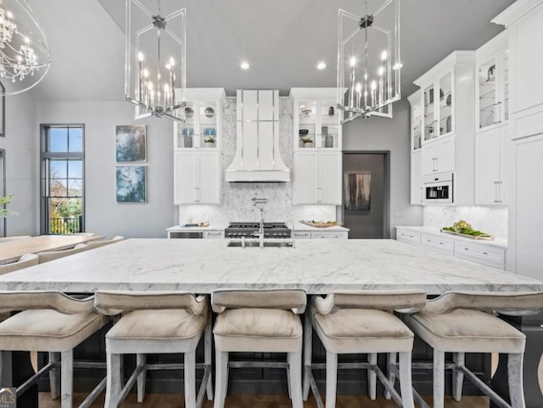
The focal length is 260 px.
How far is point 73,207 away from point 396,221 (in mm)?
6269

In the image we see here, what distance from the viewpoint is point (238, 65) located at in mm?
3834

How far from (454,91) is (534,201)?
1898 mm

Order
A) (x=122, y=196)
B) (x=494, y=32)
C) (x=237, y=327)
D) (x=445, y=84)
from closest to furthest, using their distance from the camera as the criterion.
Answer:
(x=237, y=327), (x=494, y=32), (x=445, y=84), (x=122, y=196)

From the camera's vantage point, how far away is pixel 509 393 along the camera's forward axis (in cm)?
149

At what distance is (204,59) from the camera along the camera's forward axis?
368cm

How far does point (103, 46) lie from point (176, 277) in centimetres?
437

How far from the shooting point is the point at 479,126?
3620 millimetres

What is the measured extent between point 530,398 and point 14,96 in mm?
7189

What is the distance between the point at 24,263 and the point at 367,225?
503 centimetres

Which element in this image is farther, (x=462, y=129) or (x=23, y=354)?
(x=462, y=129)

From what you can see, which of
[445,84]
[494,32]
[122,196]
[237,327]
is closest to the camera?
[237,327]

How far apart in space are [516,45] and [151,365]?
4.35m

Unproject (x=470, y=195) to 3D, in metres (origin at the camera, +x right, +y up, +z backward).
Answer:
(2.74, 0.12, -3.72)

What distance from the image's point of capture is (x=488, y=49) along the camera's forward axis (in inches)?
135

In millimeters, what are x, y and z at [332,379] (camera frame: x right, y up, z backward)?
(303, -884, -1326)

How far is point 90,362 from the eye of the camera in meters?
1.66

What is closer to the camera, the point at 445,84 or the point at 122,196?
the point at 445,84

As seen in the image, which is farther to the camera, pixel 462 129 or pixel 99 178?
pixel 99 178

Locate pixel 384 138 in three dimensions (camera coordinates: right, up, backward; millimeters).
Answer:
(2131, 1258, -5066)

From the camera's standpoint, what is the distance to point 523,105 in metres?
2.71

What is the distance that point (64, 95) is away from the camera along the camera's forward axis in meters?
4.68

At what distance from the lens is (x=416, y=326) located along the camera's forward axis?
1.49m
